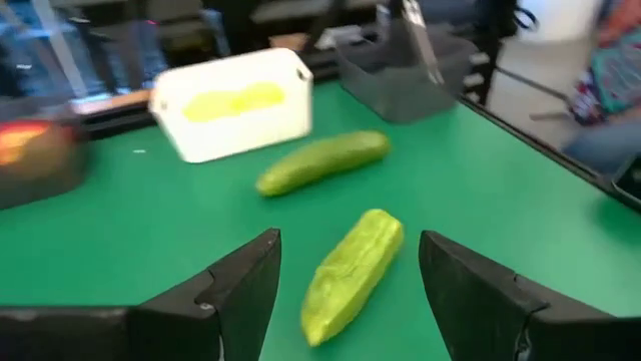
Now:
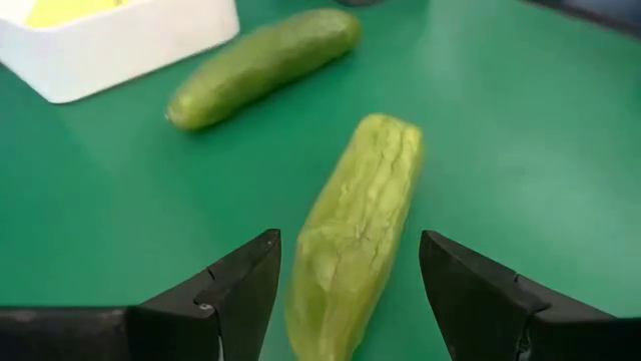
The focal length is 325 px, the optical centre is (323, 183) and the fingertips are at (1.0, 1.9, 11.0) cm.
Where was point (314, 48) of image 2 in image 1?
[356, 157]
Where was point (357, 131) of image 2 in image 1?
[361, 217]
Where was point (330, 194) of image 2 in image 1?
[338, 250]
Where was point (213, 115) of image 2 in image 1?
[281, 189]
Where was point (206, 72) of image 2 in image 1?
[284, 163]
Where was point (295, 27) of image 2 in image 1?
[345, 142]
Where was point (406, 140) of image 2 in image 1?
[389, 228]
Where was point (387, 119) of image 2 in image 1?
[381, 213]
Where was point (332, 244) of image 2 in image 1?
[330, 274]
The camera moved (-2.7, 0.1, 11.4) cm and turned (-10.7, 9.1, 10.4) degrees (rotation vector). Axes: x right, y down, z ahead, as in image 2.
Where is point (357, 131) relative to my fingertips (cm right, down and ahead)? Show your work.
In image 1: (361, 217)
Lens distortion: small
With the camera's turn undone = (361, 217) rotated by (10.7, -9.1, -10.4) degrees = (309, 154)
Shift in x = 309 − 357 = -48 px
Pixels from centre = 309 − 323 = -14 px
Depth = (focal length × move right − pixels from centre × move ahead) ÷ shift = (325 × (-2.7) − (-14) × 11.4) ÷ (-48) = (-877.5 − (-159.6)) ÷ (-48) = -717.9 ÷ (-48) = 15.0 cm
Right of the camera = (x − centre x) × depth ÷ focal length = (357 − 323) × 15.0 ÷ 325 = 1.6 cm
Down from the camera = (y − centre y) × depth ÷ focal length = (131 − 183) × 15.0 ÷ 325 = -2.4 cm
From the fingertips = (right, down, depth) − fingertips = (1.6, -2.4, 15.0) − (1.0, 1.9, 11.0) = (0.6, -4.3, 4.0) cm
Between the fingers? no
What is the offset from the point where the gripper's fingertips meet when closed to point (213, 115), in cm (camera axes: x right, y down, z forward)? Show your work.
In image 1: (281, 189)
Lens distortion: small
With the camera's turn undone = (281, 189) rotated by (10.7, -9.1, -10.4) degrees = (222, 140)
Shift in y = 140 − 115 = 25 px
Pixels from centre = 140 − 183 = -43 px
Depth = (focal length × move down − pixels from centre × move ahead) ÷ shift = (325 × 0.1 − (-43) × 11.4) ÷ 25 = (32.5 − (-490.2)) ÷ 25 = 522.7 ÷ 25 = 20.9 cm
Right of the camera = (x − centre x) × depth ÷ focal length = (213 − 323) × 20.9 ÷ 325 = -7.1 cm
Down from the camera = (y − centre y) × depth ÷ focal length = (115 − 183) × 20.9 ÷ 325 = -4.4 cm
From the fingertips = (right, down, depth) − fingertips = (-7.1, -4.4, 20.9) − (1.0, 1.9, 11.0) = (-8.1, -6.3, 9.9) cm
Between the fingers? no
